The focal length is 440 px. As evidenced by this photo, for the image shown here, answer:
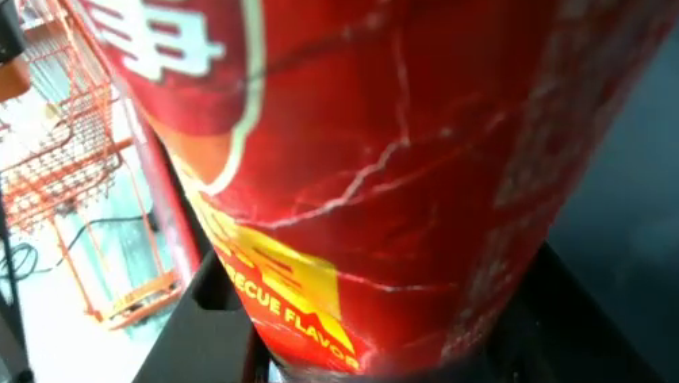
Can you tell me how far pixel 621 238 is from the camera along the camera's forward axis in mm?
203

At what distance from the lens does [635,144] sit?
0.228 m

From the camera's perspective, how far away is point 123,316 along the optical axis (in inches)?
40.84

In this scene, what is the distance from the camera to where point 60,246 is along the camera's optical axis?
1148mm

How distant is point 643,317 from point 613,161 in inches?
3.15

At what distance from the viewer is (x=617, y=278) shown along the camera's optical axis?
19.4 cm

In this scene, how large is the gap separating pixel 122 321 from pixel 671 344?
1095mm

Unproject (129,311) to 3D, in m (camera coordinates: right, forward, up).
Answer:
(-0.496, 1.042, -0.284)

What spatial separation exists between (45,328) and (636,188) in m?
1.263

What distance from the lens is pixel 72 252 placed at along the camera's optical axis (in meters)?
1.182

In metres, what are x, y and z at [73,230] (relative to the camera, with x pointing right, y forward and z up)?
(-0.733, 1.216, -0.108)

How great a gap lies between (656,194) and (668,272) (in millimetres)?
41

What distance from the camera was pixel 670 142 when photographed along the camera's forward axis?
0.736 ft

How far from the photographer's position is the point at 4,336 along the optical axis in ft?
1.079

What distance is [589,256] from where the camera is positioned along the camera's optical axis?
0.201 metres

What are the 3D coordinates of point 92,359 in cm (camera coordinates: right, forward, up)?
(-57.0, 101.8, -38.7)
